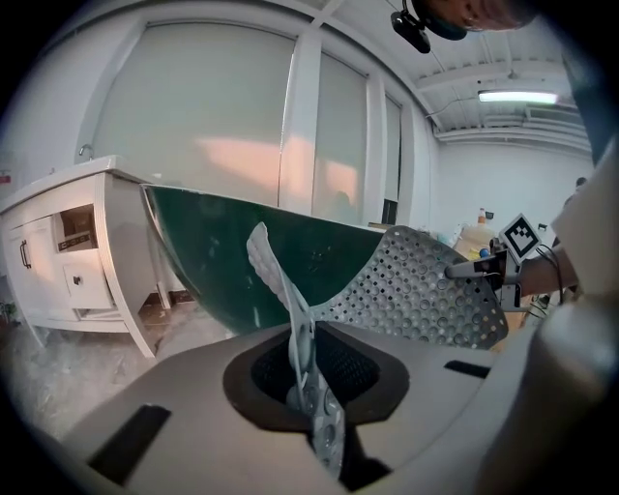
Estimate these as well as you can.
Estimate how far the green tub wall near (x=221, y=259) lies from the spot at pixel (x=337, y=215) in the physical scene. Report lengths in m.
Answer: 1.36m
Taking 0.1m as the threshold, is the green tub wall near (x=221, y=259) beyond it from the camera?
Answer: yes
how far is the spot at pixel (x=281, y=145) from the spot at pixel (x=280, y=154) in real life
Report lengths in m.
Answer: 0.08m
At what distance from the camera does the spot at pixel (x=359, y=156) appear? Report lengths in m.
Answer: 1.46m
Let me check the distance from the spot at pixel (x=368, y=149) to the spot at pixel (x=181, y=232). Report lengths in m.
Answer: 1.92m
